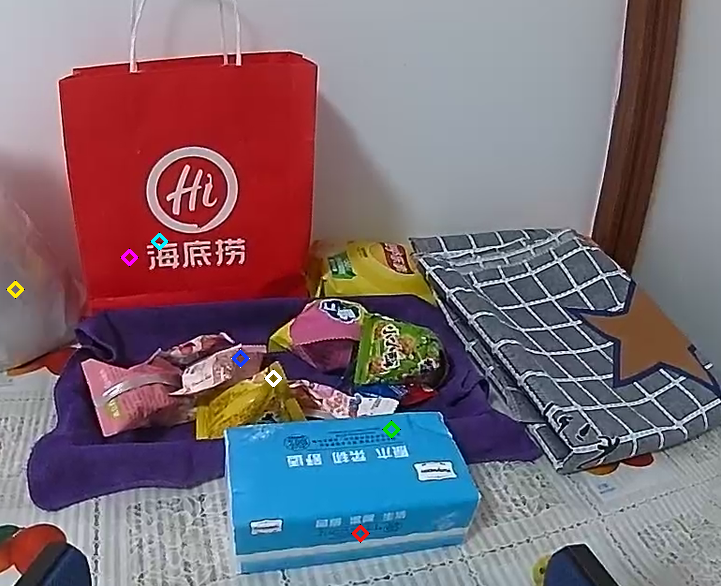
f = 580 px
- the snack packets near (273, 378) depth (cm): 41.6
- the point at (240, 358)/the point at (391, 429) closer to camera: point at (391, 429)
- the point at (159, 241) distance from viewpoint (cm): 52.6
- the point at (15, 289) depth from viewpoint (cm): 46.7
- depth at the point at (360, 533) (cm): 33.1
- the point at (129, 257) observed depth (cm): 52.5
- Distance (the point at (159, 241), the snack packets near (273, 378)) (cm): 20.3
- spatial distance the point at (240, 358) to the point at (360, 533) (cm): 21.6
